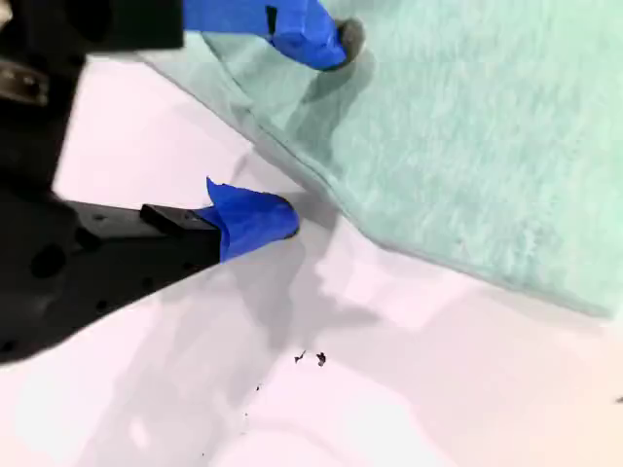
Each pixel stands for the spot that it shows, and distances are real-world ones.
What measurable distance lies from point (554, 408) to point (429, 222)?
0.058 meters

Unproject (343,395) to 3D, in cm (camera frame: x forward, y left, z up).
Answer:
(12.6, -0.3, -5.6)

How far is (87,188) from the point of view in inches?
7.65

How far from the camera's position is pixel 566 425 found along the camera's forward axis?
0.329 feet

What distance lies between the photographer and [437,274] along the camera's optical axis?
0.119 m

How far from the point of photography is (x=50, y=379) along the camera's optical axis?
0.187 meters

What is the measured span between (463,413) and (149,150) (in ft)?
0.521

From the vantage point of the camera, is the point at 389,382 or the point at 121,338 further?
the point at 121,338

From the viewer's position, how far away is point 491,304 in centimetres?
11.2

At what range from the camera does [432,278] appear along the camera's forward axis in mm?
120

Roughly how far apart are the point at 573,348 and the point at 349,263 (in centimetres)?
6.3

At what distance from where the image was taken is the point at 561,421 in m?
0.101

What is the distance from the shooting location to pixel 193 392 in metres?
0.152

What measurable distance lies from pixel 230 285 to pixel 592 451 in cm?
11.4

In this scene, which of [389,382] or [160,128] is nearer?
[389,382]

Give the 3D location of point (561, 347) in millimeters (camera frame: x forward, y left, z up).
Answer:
(103, -55, -33)

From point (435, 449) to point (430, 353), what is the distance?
0.026m

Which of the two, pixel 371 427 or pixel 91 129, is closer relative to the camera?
pixel 371 427

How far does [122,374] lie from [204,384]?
0.042 meters

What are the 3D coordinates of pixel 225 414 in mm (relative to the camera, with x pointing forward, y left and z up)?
(144, 36, -71)

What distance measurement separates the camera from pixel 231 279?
0.499 ft
